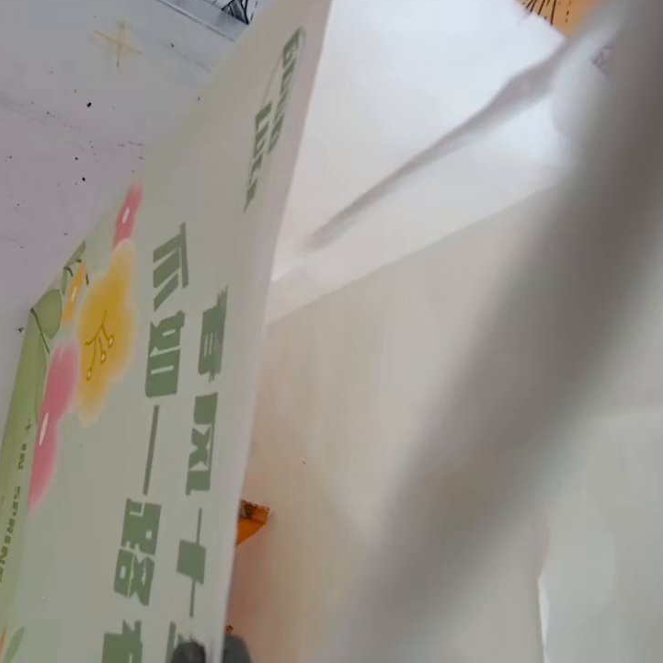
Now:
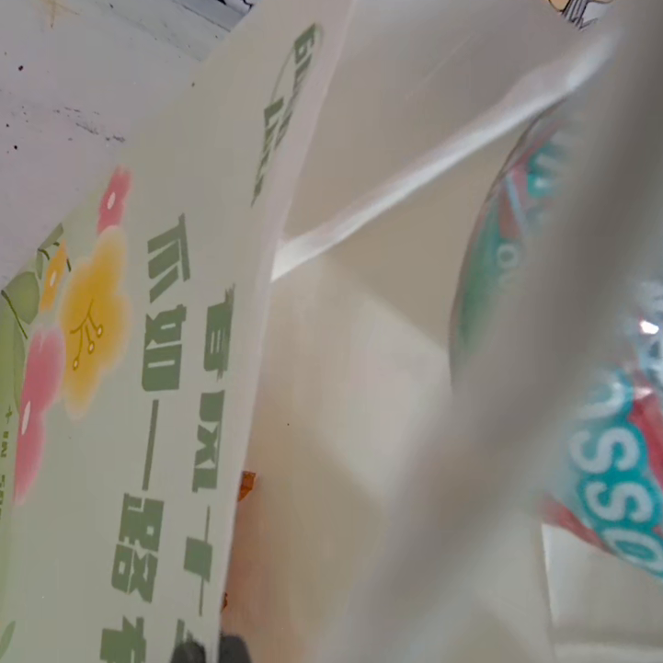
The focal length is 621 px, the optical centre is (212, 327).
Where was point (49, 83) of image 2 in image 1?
[114, 118]
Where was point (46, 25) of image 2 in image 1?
[112, 64]
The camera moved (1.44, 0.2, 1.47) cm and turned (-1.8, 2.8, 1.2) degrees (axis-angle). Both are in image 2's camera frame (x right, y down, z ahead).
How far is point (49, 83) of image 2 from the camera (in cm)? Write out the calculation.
Match in image 1: (114, 118)
Lens distortion: small, but non-square pixels can throw off triangulation
Depth ≈ 38.5 cm
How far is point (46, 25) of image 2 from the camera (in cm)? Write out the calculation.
Match in image 1: (112, 64)
Lens distortion: small, but non-square pixels can throw off triangulation
Depth ≈ 39.3 cm
